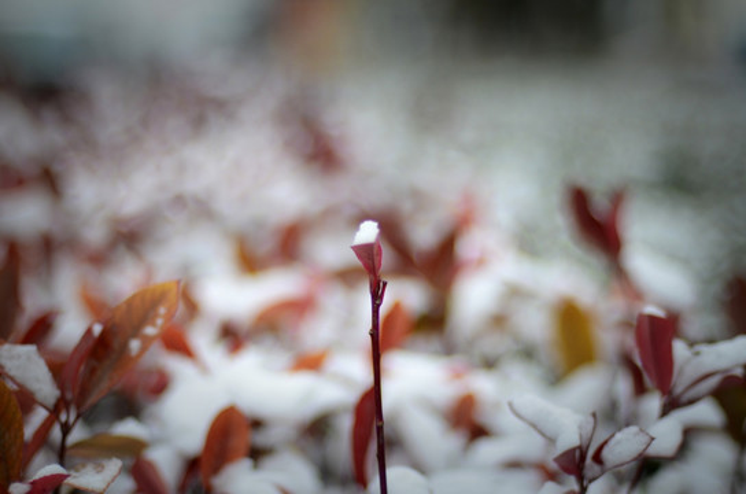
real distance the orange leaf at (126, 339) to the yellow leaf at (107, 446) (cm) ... 4
